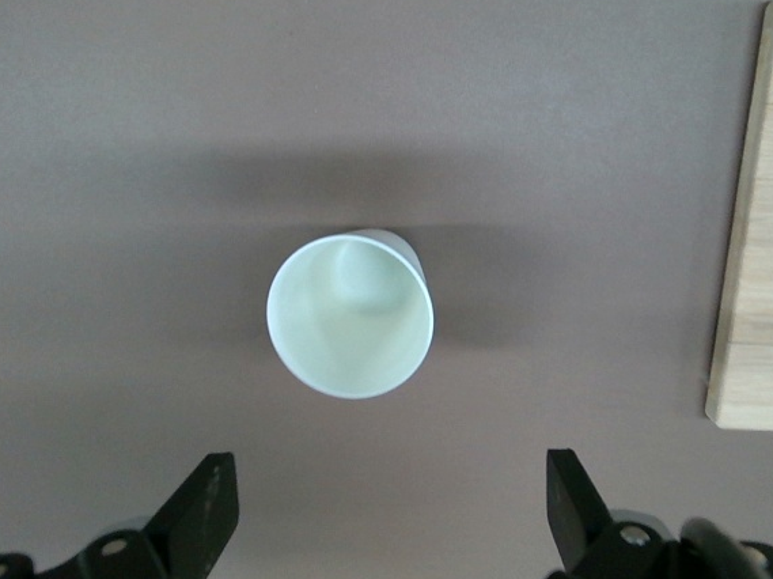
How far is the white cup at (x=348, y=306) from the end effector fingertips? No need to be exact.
approx. 156 mm
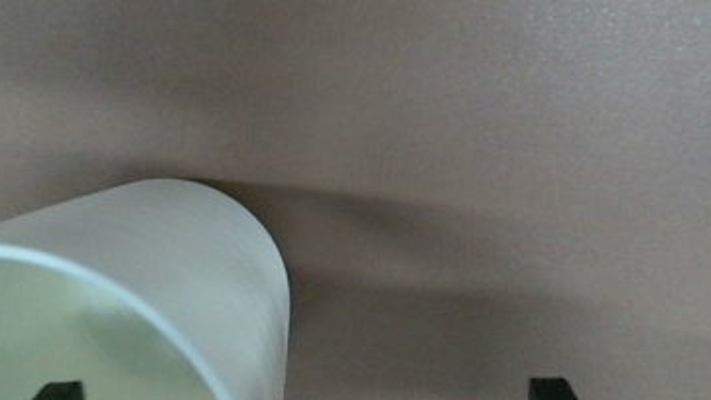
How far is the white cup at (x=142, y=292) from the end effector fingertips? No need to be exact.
approx. 74 mm
